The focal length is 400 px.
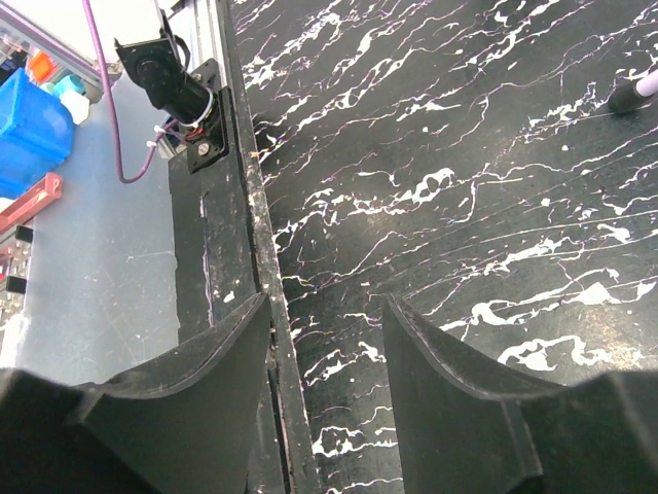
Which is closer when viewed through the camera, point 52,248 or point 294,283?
point 294,283

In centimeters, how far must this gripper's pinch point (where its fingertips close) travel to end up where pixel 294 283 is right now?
27.2

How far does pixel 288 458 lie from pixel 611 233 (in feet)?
1.068

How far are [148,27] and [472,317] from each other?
1.527 feet

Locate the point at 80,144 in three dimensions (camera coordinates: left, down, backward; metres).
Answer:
(0.492, -0.210, -0.789)

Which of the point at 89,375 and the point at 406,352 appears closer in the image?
the point at 406,352

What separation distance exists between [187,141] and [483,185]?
43.0 cm

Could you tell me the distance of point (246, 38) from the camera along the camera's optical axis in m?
0.606

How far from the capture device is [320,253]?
0.414m

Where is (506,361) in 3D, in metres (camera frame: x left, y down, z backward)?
(-0.132, 0.082, -0.298)

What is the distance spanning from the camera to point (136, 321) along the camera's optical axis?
20.84 inches

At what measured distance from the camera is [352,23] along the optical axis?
0.498 m

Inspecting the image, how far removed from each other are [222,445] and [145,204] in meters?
0.590

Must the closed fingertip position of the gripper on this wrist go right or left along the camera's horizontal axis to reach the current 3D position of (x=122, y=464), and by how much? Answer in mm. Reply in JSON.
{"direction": "left", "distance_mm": 25}

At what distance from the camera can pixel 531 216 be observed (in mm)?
322

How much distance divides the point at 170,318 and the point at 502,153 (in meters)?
0.414

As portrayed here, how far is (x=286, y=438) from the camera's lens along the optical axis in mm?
375

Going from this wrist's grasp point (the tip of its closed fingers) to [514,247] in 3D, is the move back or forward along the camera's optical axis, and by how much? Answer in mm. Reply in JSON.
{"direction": "forward", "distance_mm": 171}

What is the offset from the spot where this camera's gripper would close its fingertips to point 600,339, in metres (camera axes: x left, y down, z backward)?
(-0.188, 0.041, -0.124)

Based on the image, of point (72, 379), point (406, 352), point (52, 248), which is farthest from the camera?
point (52, 248)

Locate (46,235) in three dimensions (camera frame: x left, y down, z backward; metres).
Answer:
(0.526, -0.030, -0.742)

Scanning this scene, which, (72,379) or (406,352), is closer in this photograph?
(406,352)

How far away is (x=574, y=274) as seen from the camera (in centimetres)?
29.4

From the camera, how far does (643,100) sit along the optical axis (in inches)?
11.39

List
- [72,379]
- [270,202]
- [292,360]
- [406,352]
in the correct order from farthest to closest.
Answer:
[72,379]
[270,202]
[292,360]
[406,352]

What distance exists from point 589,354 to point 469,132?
8.34 inches

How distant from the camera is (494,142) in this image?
0.357 m
